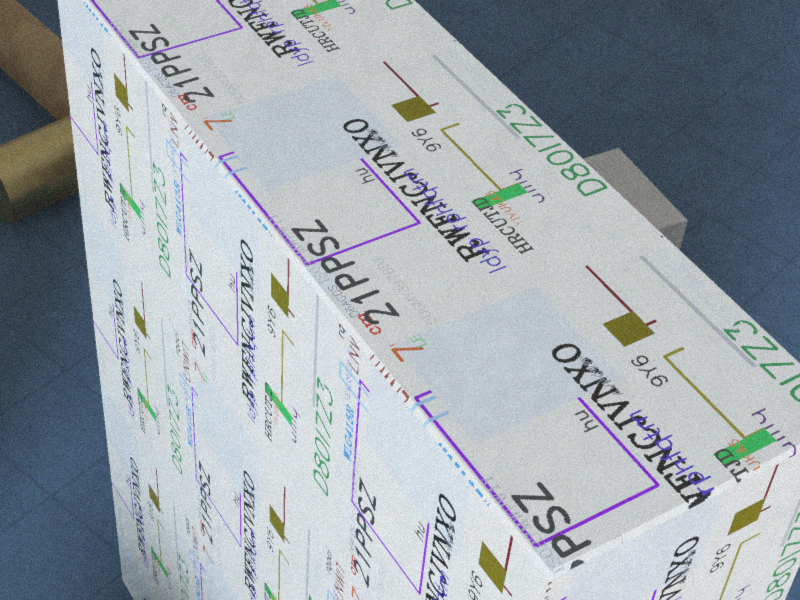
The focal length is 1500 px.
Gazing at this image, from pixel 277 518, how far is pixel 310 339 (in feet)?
0.200

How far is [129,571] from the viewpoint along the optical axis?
1.412 ft

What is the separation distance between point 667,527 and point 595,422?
0.019 meters

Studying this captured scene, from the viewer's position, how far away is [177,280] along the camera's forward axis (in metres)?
0.296

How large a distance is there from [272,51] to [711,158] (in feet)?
1.178

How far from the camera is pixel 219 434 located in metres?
0.307

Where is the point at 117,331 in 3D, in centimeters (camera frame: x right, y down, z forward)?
(-6.6, 0.7, 35.0)

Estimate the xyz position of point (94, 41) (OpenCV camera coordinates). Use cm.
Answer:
(-5.9, -5.0, 29.0)

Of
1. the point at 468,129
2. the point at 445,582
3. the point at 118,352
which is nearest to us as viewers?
the point at 445,582

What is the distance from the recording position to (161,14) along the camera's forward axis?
0.937 feet

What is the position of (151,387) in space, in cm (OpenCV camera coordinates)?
(-5.7, 2.0, 34.1)

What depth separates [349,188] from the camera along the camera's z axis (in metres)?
0.253

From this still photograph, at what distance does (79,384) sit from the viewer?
49.8 centimetres

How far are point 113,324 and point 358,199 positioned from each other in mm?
119

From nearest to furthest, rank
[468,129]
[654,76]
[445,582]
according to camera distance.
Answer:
[445,582], [468,129], [654,76]

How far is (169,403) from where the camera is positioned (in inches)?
13.08

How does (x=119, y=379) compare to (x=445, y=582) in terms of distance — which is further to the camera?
(x=119, y=379)

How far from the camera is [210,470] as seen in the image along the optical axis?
0.322m

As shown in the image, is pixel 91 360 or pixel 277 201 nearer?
pixel 277 201

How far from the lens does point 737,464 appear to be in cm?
21.5

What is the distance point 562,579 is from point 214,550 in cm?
15.5

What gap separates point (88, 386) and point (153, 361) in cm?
17.3
